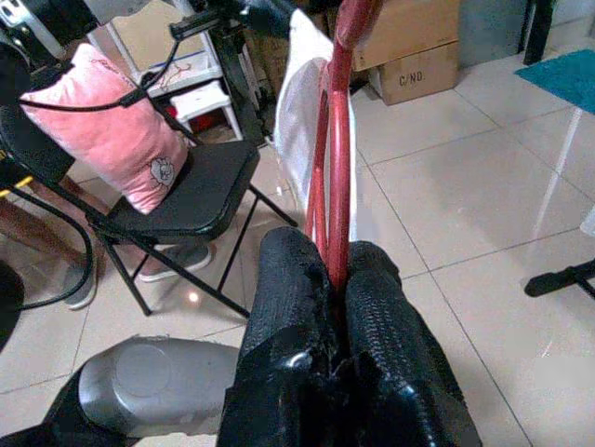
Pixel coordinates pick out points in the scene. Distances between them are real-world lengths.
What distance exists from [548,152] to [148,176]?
1.264 m

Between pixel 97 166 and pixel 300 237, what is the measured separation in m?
0.925

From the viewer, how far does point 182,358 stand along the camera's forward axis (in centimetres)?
34.4

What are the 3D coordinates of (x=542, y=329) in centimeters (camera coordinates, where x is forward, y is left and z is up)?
(88.7, -57.5, -25.6)

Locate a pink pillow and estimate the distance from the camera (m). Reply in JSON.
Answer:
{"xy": [130, 140], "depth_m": 0.896}

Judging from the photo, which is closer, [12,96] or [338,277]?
[338,277]

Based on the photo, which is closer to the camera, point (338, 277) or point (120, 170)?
point (338, 277)

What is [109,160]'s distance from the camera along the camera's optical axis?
34.27 inches

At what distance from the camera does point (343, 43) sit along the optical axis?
77mm

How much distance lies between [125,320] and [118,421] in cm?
107.9

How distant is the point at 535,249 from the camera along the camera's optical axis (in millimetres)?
1030

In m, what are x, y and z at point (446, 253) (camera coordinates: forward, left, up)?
(1.087, -0.427, -0.096)

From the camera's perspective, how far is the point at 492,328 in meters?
0.913

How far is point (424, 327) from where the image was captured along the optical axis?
6.8 cm

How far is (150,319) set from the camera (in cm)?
123.8

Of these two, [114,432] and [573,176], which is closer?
[114,432]

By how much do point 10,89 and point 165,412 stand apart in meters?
0.292

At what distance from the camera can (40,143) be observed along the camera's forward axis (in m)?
0.828
